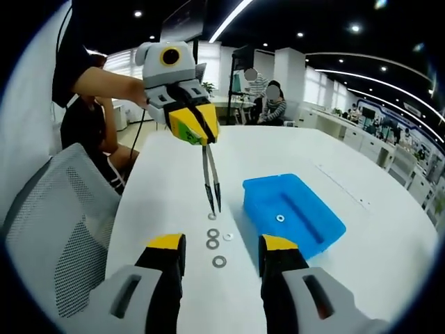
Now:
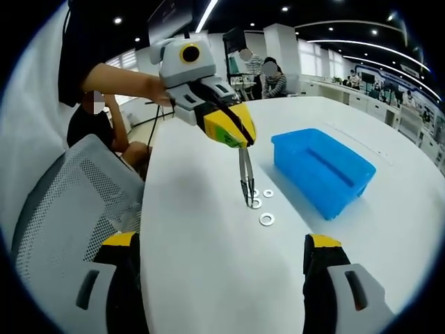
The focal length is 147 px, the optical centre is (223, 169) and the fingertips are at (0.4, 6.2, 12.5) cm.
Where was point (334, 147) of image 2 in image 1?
[308, 198]
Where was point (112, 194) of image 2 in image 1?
[90, 204]
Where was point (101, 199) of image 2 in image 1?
[79, 207]
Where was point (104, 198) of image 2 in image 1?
[82, 206]
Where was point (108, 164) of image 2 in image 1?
[89, 175]
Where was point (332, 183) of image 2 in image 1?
[297, 236]
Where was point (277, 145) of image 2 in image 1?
[247, 191]
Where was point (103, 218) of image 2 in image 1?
[80, 224]
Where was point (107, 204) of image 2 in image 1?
[84, 212]
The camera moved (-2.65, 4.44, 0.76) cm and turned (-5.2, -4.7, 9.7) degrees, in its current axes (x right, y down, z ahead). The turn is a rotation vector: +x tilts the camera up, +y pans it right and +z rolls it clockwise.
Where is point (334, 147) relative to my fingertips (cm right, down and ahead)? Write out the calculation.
Match in image 1: (308, 198)
Lens distortion: too large to triangulate
Depth ≈ 21.9 cm
Right of the camera ≈ 21.2 cm
Down from the camera ≈ -4.2 cm
From the fingertips = (right, down, depth) - fingertips = (21.2, -4.2, 21.9) - (0.4, 6.2, 12.5) = (20.8, -10.4, 9.4) cm
If I closed now, would that point be between the fingertips? no
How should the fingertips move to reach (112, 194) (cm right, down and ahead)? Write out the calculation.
Match in image 1: (90, 204)
Lens distortion: too large to triangulate
Depth ≈ 20.8 cm
Right of the camera ≈ -19.9 cm
Down from the camera ≈ 4.5 cm
From the fingertips = (right, down, depth) - fingertips = (-19.9, 4.5, 20.8) - (0.4, 6.2, 12.5) = (-20.3, -1.7, 8.3) cm
If I closed now, would that point be between the fingertips? no
